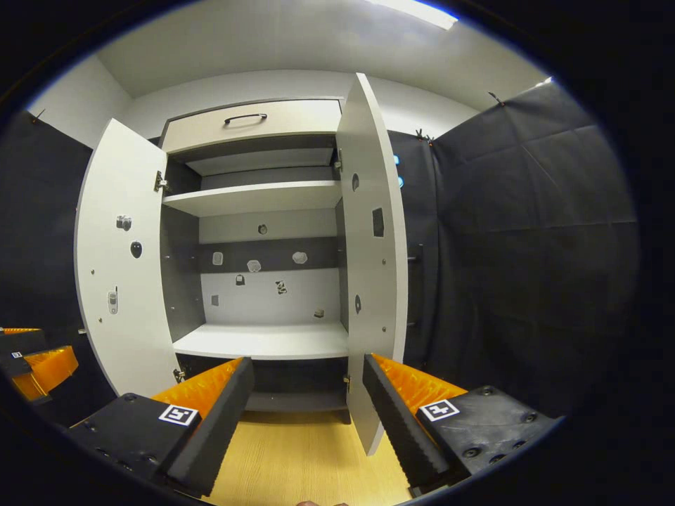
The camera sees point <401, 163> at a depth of 114 centimeters.
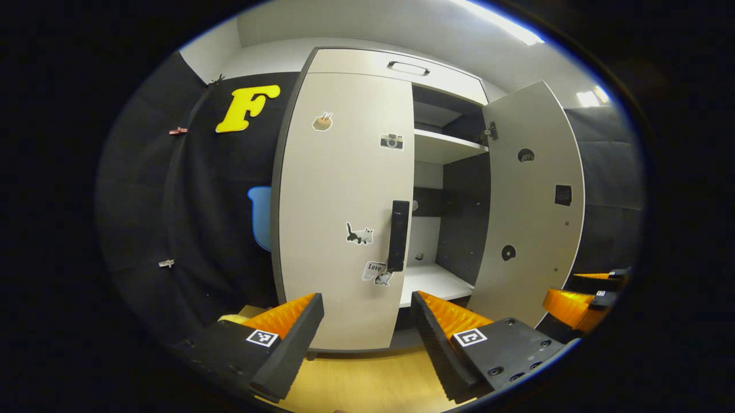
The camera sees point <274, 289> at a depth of 68 centimeters.
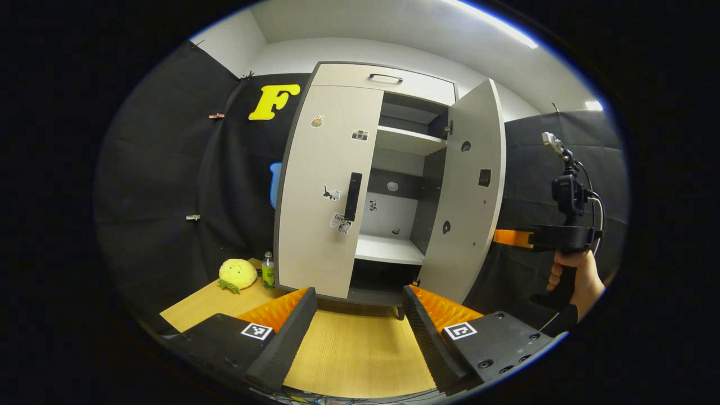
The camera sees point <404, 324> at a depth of 58 centimeters.
